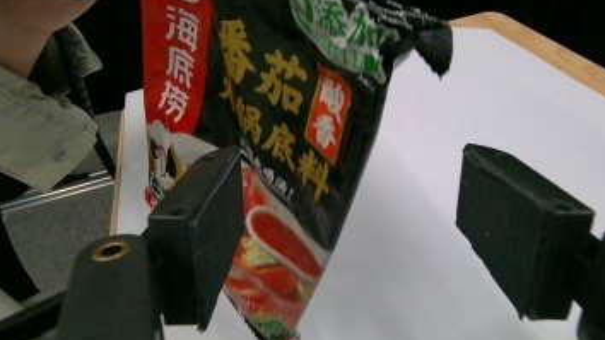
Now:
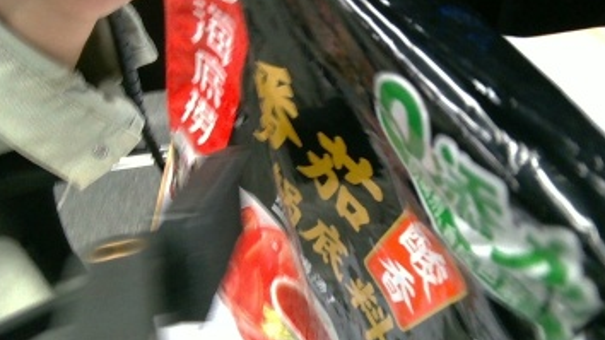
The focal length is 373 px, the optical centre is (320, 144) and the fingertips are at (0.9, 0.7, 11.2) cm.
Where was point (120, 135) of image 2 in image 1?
[77, 138]
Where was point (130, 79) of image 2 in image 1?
[79, 86]
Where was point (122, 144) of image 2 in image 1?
[80, 146]
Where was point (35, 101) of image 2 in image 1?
out of view
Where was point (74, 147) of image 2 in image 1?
[35, 153]
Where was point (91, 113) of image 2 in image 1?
[50, 118]
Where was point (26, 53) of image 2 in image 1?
out of view
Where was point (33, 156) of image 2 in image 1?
out of view
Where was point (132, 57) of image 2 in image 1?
[79, 66]
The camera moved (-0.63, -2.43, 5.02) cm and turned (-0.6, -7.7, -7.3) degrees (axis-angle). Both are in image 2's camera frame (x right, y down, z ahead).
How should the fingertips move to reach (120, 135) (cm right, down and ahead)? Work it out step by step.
In image 1: (77, 138)
Lens distortion: small
With the camera's turn undone = (77, 138) rotated by (0.6, 7.7, 7.3) degrees = (145, 109)
Shift in y = 109 - 135 = -26 px
Pixels from centre = 109 - 144 = -35 px
Depth = (focal length · move down - pixels from centre · move ahead) / shift = (373 · (-2.43) - (-35) · 5.02) / (-26) = (-906.39 - (-175.7)) / (-26) = -730.69 / (-26) = 28.1 cm
Right of the camera = (x - centre x) · depth / focal length = (120 - 320) · 28.1 / 373 = -15.1 cm
Down from the camera = (y - centre y) · depth / focal length = (135 - 144) · 28.1 / 373 = -0.7 cm
From the fingertips = (right, down, depth) - fingertips = (-15.1, -0.7, 28.1) - (0.9, 0.7, 11.2) = (-16.0, -1.4, 16.9) cm
Is that point where the fingertips would close? no
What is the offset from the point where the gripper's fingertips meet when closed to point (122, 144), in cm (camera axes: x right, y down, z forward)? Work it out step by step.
In image 1: (80, 146)
Lens distortion: small
With the camera's turn undone = (80, 146) rotated by (0.6, 7.7, 7.3) degrees = (147, 117)
Shift in y = 117 - 144 = -27 px
Pixels from centre = 117 - 144 = -27 px
Depth = (focal length · move down - pixels from centre · move ahead) / shift = (373 · (-2.43) - (-27) · 5.02) / (-27) = (-906.39 - (-135.54)) / (-27) = -770.85 / (-27) = 28.6 cm
Right of the camera ≈ -15.4 cm
Down from the camera ≈ 0.0 cm
From the fingertips = (right, down, depth) - fingertips = (-15.4, 0.0, 28.6) - (0.9, 0.7, 11.2) = (-16.3, -0.7, 17.4) cm
Is that point where the fingertips would close? no
